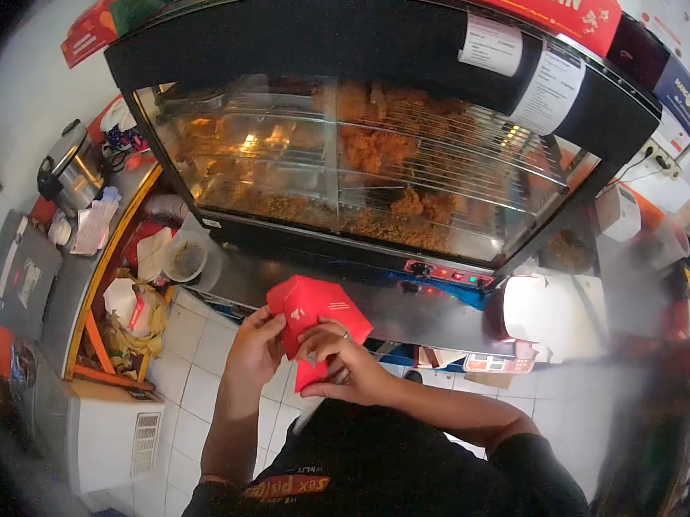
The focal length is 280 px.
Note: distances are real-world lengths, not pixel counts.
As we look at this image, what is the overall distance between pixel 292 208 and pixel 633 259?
58.60 inches

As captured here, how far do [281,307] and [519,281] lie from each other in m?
0.652

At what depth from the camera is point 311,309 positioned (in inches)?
15.00

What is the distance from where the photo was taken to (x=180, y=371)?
4.644ft

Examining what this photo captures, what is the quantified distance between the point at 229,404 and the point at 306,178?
0.518 metres

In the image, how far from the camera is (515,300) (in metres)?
0.647

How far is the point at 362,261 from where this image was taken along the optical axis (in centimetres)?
70.6

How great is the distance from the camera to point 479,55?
0.601 ft

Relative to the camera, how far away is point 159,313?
4.089 ft

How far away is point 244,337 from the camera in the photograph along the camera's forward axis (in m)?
0.361

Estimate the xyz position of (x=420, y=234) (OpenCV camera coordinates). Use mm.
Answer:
(180, -58, 651)

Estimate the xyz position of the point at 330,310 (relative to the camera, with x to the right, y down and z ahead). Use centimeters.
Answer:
(-2.3, 7.9, 41.5)

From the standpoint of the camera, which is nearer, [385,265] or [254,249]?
[385,265]

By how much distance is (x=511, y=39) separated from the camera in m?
0.162

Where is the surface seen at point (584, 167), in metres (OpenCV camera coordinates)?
(0.375, -0.147, 0.298)

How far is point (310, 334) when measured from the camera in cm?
33.7

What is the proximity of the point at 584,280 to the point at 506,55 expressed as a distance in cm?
91.6

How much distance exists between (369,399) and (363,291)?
1.678 feet

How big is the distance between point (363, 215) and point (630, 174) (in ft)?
4.056
